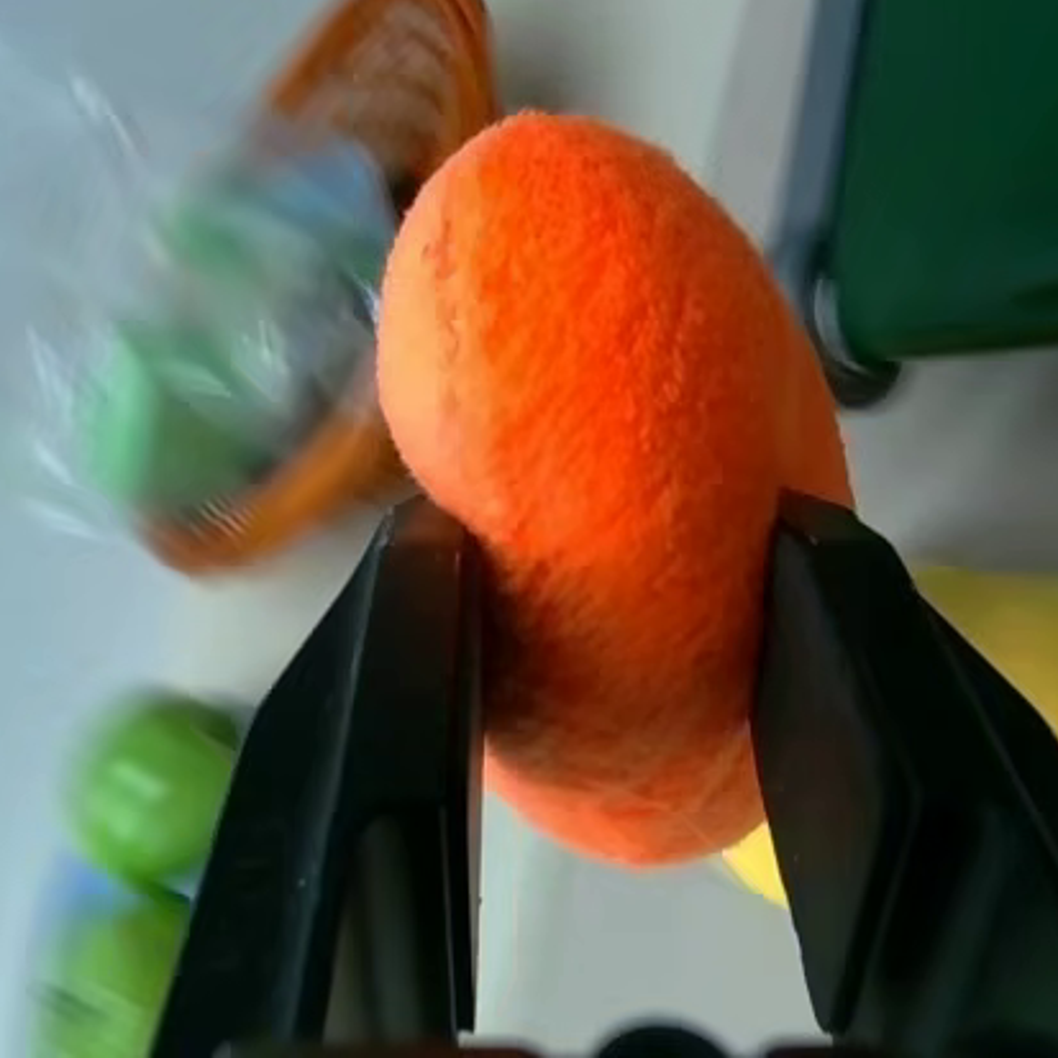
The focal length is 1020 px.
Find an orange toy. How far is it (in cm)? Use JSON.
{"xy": [605, 393], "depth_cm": 8.1}
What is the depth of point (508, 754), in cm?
9.3
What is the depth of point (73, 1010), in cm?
34.0
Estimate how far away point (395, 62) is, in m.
0.460
